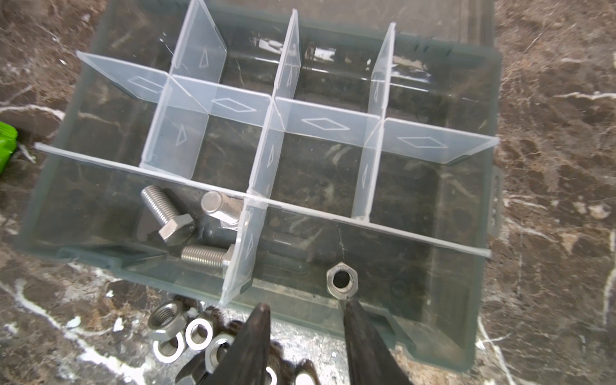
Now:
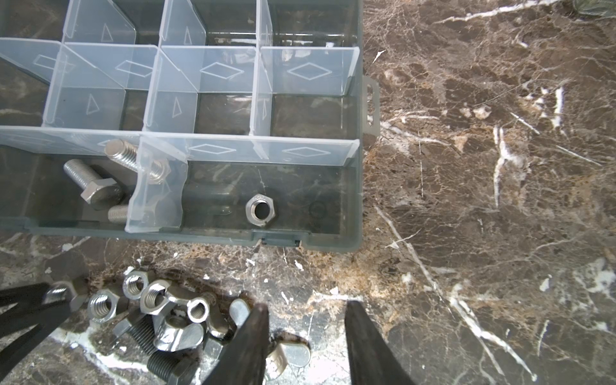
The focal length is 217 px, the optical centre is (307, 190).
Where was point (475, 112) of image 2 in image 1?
[592, 209]
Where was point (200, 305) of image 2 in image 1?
[266, 372]
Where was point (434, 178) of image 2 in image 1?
[534, 277]
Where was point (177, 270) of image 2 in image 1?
[241, 322]
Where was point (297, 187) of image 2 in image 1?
[380, 257]
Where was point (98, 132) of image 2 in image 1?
[199, 184]
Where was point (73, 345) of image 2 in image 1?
[127, 379]
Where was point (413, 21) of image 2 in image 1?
[530, 90]
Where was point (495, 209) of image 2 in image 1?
[601, 328]
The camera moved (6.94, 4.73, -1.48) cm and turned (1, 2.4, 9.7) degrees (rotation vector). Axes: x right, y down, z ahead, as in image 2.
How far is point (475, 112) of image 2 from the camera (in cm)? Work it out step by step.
Same point in image 1: (592, 209)
Lens distortion: small
With the camera's turn undone = (592, 209) rotated by (-1, -2.4, -9.7) degrees = (568, 167)
Parallax in x = 568 - 475 = 93 px
Pixels from centre = 568 - 307 = 261 px
Depth = (focal length × move right - pixels from centre × move ahead) / parallax = (217 × 6.94 - 261 × (-1.48)) / 93 = (1505.98 - (-386.28)) / 93 = 1892.26 / 93 = 20.3 cm
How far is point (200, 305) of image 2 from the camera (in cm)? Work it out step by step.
Same point in image 1: (266, 372)
Lens distortion: small, but non-square pixels can throw off triangulation
Depth ≈ 17.2 cm
